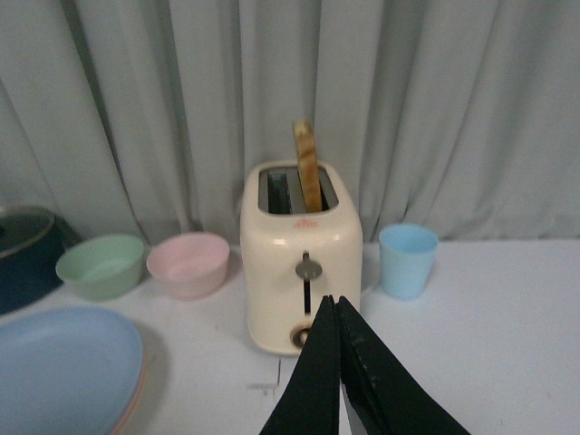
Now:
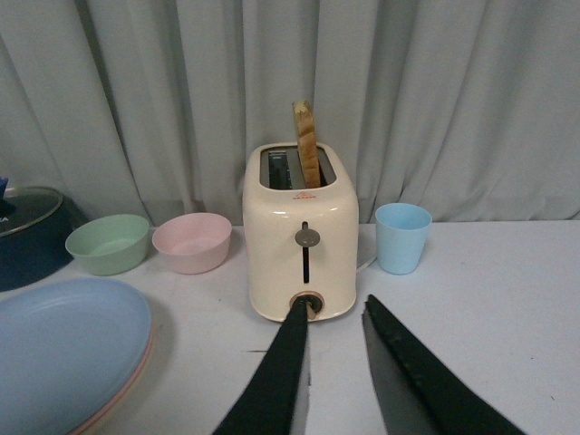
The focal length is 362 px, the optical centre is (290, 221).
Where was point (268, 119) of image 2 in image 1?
[267, 137]
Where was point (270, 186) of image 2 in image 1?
[269, 210]
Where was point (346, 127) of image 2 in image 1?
[348, 145]
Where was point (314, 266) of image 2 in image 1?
[315, 297]
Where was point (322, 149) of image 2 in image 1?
[323, 169]
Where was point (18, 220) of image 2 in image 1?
[7, 244]
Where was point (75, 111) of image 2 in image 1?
[67, 129]
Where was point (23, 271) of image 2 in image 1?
[11, 297]
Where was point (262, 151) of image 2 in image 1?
[261, 172]
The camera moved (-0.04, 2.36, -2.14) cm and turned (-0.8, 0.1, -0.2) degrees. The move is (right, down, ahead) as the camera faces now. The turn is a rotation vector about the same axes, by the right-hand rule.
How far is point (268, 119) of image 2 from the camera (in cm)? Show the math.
Same point in image 1: (267, 137)
Lens distortion: small
With the camera's turn undone = (267, 137) rotated by (0.8, -0.1, 0.2) degrees = (267, 132)
Shift in y = 132 − 119 = 13 px
Pixels from centre = 132 − 221 = -89 px
Depth = (focal length × move down − pixels from centre × move ahead) / shift = (362 × 2.36 − (-89) × (-2.14)) / 13 = (854.32 − 190.46) / 13 = 663.86 / 13 = 51.1 cm
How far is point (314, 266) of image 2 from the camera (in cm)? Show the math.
Same point in image 1: (315, 297)
Lens distortion: small
With the camera's turn undone = (315, 297) rotated by (0.8, -0.1, 0.2) degrees = (314, 292)
Shift in y = 292 − 266 = 26 px
Pixels from centre = 292 − 221 = 71 px
Depth = (focal length × move down − pixels from centre × move ahead) / shift = (362 × 2.36 − 71 × (-2.14)) / 26 = (854.32 − (-151.94)) / 26 = 1006.26 / 26 = 38.7 cm
